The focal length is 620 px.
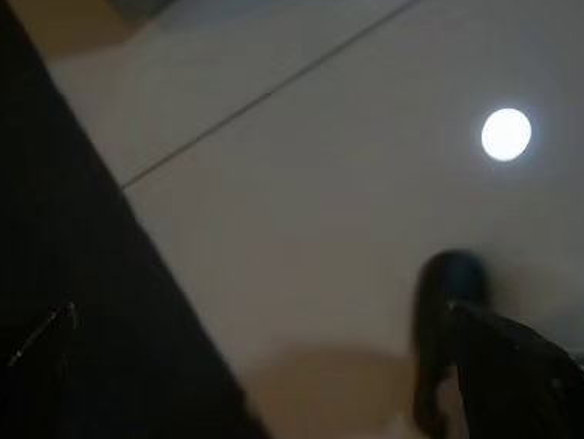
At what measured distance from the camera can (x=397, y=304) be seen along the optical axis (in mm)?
626

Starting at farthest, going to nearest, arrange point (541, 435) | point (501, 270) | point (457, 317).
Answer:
point (501, 270)
point (457, 317)
point (541, 435)

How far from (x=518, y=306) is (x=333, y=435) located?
218 mm

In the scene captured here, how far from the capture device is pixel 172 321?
24.43 inches

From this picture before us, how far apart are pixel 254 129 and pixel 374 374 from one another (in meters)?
0.27

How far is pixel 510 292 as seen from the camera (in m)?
0.62

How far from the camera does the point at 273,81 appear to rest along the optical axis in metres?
0.64

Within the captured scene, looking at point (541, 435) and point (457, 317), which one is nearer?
point (541, 435)

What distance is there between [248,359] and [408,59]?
0.33 m

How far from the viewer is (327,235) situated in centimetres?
63.5

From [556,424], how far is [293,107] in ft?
1.88

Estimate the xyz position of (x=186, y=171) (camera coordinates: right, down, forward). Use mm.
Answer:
(-109, -49, 641)

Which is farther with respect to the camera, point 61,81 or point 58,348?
point 61,81

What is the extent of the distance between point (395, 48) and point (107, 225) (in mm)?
335

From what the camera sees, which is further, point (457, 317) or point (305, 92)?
point (305, 92)

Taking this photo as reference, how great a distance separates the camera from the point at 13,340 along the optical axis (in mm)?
84

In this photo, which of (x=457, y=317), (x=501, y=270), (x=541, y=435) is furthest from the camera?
(x=501, y=270)

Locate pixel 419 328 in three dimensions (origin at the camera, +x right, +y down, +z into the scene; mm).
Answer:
(119, 104, 604)

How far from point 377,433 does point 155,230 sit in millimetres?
304

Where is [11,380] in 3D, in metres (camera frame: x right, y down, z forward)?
(-0.037, 0.021, 0.077)

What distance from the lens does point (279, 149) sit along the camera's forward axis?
0.64 meters

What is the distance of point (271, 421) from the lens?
0.62m

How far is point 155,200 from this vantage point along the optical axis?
64.3 centimetres
